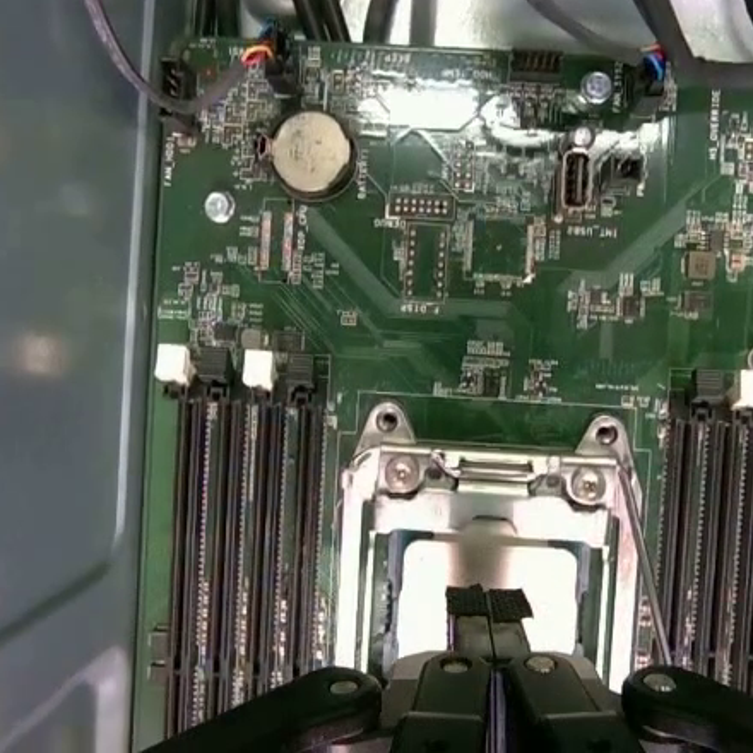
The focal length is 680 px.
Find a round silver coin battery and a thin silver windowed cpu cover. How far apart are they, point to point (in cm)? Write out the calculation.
Round silver coin battery: at (310, 156), depth ≈ 16.7 cm
Thin silver windowed cpu cover: at (488, 476), depth ≈ 16.8 cm
Difference across the image ≈ 9.1 cm
Depth difference = 16.8 − 16.7 = 0.1 cm
Total distance = √(difference across the image² + depth difference²) = √(9.1² + 0.1²) = 9.1 cm
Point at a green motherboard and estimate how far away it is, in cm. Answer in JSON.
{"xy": [462, 298], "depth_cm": 17.3}
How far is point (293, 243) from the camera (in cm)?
17.4
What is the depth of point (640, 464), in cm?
17.3
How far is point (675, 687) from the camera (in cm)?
10.5
